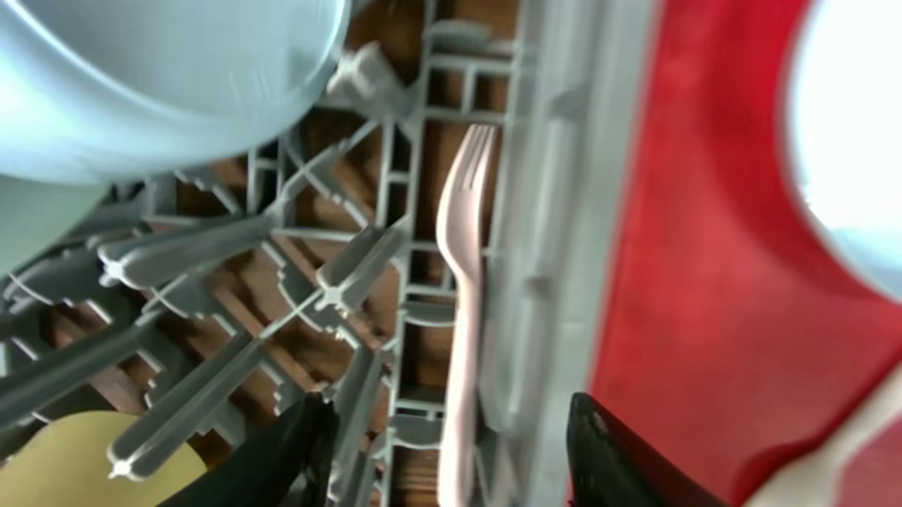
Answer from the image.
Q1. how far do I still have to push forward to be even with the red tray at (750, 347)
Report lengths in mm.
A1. 101 millimetres.

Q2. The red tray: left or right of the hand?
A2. Right.

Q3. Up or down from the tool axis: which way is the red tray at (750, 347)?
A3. Down.

